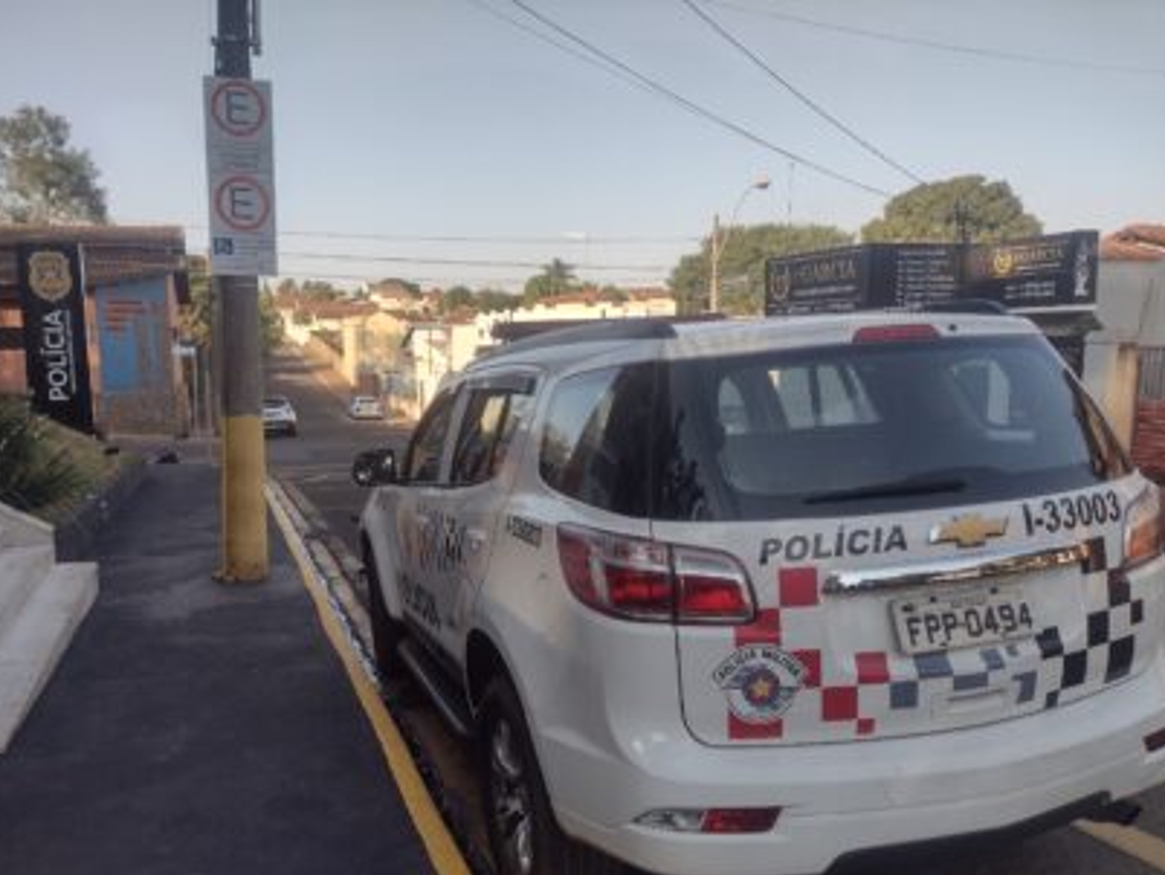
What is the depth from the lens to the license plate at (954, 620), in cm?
260.5
